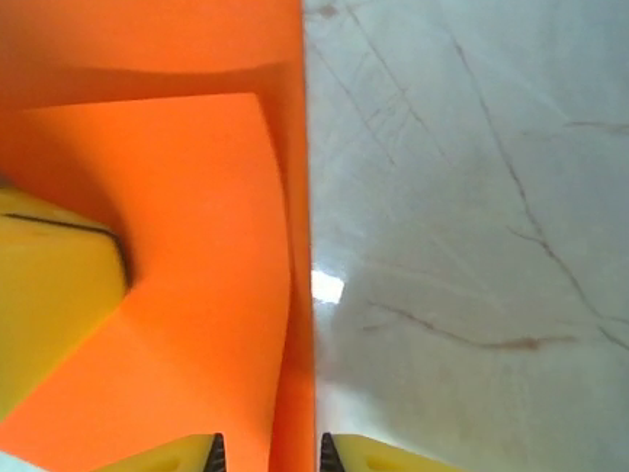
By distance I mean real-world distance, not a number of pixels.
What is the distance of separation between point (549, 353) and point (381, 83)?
0.044 metres

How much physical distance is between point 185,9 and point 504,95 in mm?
51

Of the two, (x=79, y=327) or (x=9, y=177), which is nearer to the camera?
(x=79, y=327)

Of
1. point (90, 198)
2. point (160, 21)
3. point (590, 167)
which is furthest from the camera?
point (90, 198)

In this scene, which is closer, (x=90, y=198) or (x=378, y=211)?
(x=378, y=211)

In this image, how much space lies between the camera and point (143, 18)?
0.095 metres

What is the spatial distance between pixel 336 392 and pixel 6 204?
0.077 meters

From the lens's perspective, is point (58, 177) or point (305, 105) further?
point (58, 177)

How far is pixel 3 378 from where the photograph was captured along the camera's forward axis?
92 mm

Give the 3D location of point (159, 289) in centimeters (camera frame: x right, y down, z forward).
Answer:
(-3.2, 1.1, 11.4)

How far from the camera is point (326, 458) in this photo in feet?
0.279

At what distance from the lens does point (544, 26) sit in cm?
6.9

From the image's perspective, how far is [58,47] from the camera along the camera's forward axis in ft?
0.353

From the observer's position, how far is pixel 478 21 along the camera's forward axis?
72mm

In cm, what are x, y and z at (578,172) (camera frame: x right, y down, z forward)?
(3.2, -0.8, 7.2)

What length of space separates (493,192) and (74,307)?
0.076 metres

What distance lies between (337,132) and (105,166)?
0.166ft

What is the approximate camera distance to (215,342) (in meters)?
0.112

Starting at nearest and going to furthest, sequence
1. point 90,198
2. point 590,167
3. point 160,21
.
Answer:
point 590,167, point 160,21, point 90,198

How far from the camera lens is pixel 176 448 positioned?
81 mm

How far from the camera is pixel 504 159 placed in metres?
0.076

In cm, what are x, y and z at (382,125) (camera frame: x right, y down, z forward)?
(0.9, -1.6, 8.2)

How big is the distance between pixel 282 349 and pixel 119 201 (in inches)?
1.71
